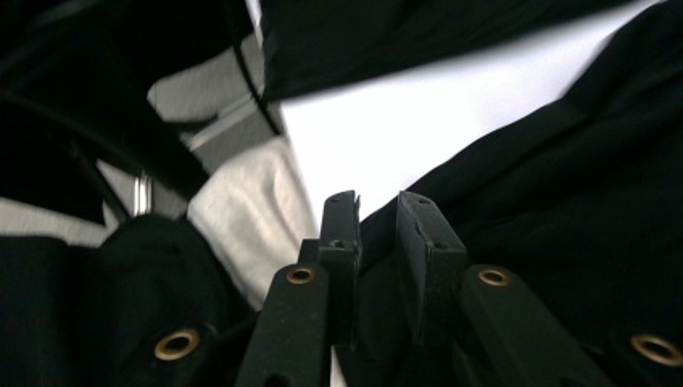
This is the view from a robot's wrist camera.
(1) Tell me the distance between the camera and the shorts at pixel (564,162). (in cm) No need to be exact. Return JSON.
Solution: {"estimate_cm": 11}
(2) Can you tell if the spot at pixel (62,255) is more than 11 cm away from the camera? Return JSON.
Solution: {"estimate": true}
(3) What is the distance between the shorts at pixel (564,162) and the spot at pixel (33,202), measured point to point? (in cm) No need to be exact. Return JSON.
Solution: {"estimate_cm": 120}
